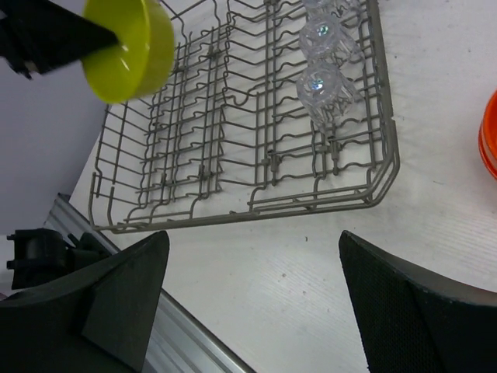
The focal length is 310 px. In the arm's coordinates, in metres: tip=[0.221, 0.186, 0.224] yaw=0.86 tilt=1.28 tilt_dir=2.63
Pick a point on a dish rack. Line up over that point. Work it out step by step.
Dish rack: at (225, 147)
Spot straight below the gripper: (366, 265)
Gap right in the picture ≈ -0.185 m
Gap up in the picture ≈ 0.186 m
Picture right, in the arm's axes = (cos(yaw), sin(yaw)) = (cos(0.86), sin(0.86)) = (0.652, 0.758)
Picture up, in the arm's axes = (-sin(yaw), cos(yaw)) = (-0.758, 0.652)
Move = gap right * picture right + gap up * picture up = -0.185 * (0.652, 0.758) + 0.186 * (-0.758, 0.652) = (-0.262, -0.019) m
Goal = tip + move = (0.221, 0.186) + (-0.262, -0.019) = (-0.041, 0.167) m
Distance to move = sqrt((-0.262)^2 + (-0.019)^2) = 0.263 m
Lined up before the move (within 0.02 m)? 0.263 >= 0.02, so no
